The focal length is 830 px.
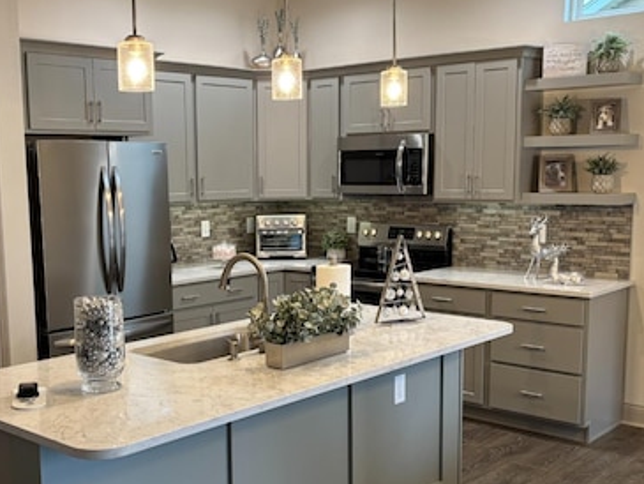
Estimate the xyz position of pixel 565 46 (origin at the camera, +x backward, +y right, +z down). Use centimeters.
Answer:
(-517, 145, -116)

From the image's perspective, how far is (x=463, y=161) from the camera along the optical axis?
17.9 feet

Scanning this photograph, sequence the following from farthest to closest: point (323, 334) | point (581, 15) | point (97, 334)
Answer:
point (581, 15) → point (323, 334) → point (97, 334)

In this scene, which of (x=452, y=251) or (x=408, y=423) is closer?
(x=408, y=423)

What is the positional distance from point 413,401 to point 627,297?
216cm

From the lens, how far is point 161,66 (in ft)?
18.4

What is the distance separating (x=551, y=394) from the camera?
15.9 feet

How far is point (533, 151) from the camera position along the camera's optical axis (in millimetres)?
5337

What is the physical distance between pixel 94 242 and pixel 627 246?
314 cm

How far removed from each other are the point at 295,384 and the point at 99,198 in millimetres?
2375

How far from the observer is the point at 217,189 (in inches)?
236

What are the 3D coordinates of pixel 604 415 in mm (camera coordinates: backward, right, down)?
(-4977, 1654, 1026)

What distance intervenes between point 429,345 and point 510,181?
7.31 ft

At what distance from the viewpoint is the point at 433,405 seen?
365 cm

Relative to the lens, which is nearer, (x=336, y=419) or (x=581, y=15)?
(x=336, y=419)

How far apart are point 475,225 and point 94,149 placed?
2607 mm

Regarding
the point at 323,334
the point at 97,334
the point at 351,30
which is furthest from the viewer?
the point at 351,30

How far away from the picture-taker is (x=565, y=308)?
473 cm

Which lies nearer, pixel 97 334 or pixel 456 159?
pixel 97 334

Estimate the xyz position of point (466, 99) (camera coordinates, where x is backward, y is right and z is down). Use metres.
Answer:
(-5.41, 0.91, -0.89)

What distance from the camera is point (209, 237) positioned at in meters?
6.29

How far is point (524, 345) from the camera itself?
493cm

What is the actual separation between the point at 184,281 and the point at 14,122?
1.54 metres
